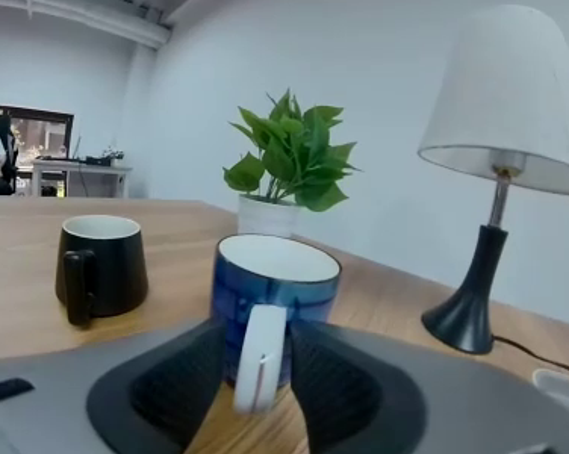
### From the viewpoint of this shot, is the black cup near (x=100, y=264) under 30 cm away?
yes

### Given the white handle near (x=258, y=356) and the surface at (x=347, y=397), return the one closer to the camera.
the surface at (x=347, y=397)

### Is the surface at (x=304, y=44) in excess of 47 cm from the lens?
yes

